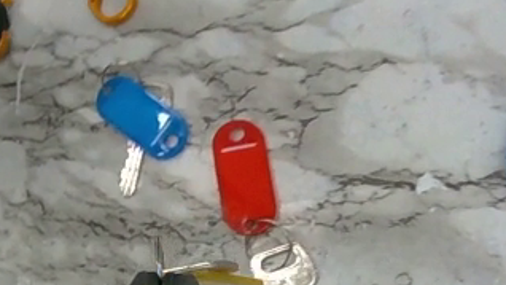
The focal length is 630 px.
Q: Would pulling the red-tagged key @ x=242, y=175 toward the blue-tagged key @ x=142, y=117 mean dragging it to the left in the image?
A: Yes
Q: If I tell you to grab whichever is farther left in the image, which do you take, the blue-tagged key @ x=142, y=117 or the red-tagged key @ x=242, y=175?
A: The blue-tagged key
